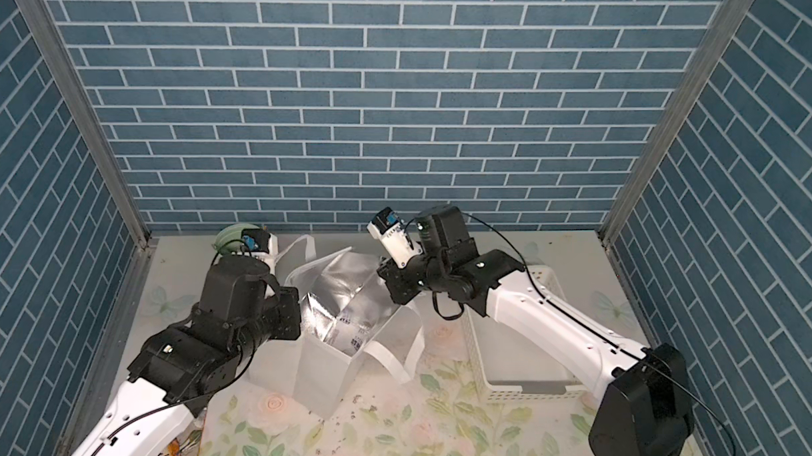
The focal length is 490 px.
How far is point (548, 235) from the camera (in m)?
1.241
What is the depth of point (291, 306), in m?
0.632
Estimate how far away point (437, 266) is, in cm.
71.7
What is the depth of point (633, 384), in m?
0.481
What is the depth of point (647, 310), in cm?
113.3
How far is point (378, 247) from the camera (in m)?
0.780
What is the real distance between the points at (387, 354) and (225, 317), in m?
0.348
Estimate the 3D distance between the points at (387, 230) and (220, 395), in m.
0.474
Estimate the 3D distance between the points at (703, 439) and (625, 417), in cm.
65.7
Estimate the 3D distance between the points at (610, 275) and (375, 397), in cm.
65.8
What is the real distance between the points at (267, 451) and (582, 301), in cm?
75.4
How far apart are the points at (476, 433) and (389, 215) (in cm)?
45.0
